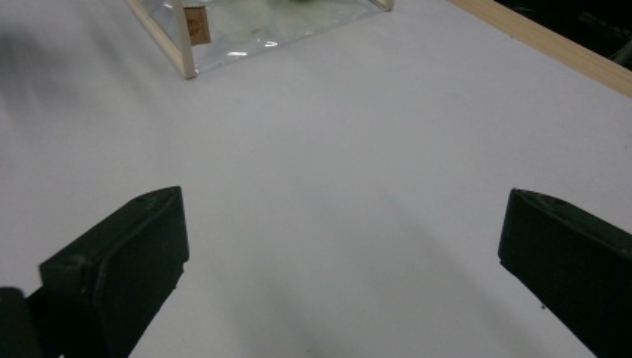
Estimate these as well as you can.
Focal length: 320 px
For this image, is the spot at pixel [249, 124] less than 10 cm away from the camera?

nope

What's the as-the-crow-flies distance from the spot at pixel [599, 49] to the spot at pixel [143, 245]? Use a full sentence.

Measured point to point, the spot at pixel [599, 49] and the spot at pixel [143, 245] are 201.1 cm apart.

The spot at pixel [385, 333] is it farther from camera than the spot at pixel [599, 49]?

nope

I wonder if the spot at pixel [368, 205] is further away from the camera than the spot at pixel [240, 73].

nope

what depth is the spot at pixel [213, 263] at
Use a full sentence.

The estimated depth of the spot at pixel [213, 263] from the camera is 19.5 cm.

